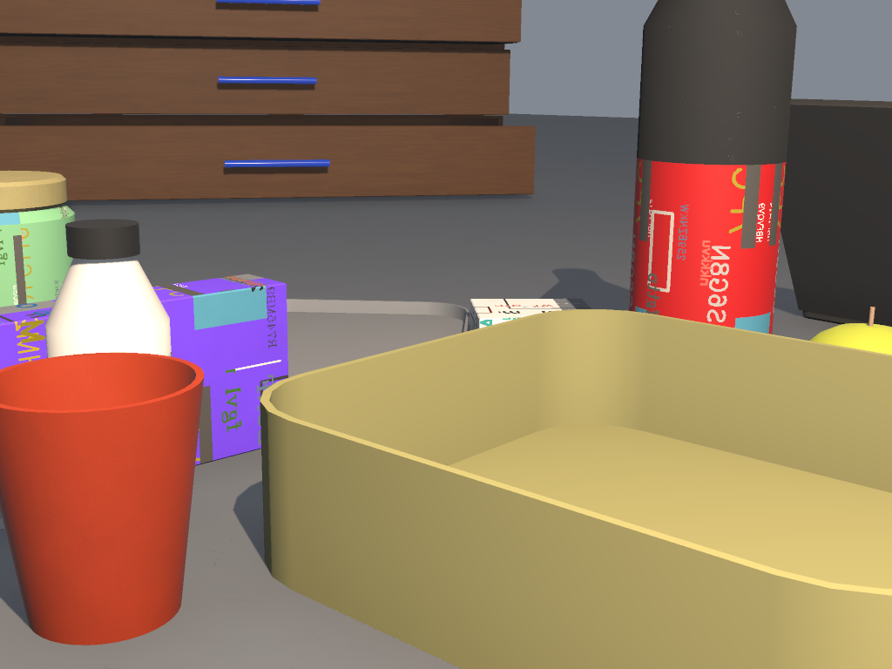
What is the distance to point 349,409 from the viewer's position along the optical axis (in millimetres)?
521

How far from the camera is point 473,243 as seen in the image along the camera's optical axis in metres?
1.360

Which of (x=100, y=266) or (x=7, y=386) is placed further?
(x=100, y=266)

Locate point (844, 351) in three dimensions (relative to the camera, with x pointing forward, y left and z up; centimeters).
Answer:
(55.7, -20.0, -0.9)

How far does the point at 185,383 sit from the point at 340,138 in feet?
4.400

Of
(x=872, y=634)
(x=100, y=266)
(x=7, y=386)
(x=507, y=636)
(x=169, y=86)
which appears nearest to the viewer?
(x=872, y=634)

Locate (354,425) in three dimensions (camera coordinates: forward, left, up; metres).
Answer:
(0.526, 0.043, -0.043)

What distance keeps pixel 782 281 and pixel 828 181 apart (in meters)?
0.288

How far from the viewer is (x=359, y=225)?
1508 millimetres

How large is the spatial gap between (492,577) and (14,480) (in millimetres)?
169

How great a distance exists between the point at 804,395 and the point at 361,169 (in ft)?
4.114

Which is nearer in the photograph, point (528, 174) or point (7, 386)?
point (7, 386)

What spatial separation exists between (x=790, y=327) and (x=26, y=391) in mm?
672

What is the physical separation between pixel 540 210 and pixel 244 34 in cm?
54.8

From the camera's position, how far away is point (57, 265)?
565 mm

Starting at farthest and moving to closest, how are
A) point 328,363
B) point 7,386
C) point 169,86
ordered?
point 169,86
point 328,363
point 7,386

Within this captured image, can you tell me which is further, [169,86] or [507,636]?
[169,86]

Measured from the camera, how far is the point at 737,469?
0.584 metres

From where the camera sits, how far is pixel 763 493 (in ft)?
1.807

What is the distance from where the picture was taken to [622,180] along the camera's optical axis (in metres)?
2.173

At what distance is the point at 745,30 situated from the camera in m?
0.613

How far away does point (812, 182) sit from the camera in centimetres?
86.6

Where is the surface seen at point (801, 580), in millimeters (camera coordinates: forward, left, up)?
(301, -96, -67)
